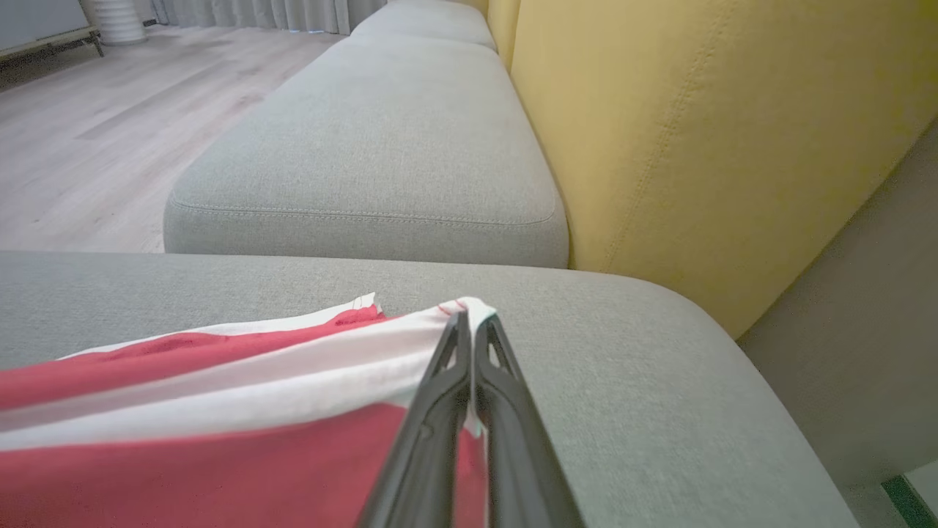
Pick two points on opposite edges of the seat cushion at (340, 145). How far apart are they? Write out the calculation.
True span: about 50.5 cm
Endpoints: (216, 141), (541, 154)
Span in pixels = sqrt((541 - 216)^2 + (154 - 141)^2) = 325 px
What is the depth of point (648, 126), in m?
0.376
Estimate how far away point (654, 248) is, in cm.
44.1
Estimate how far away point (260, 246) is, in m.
0.453
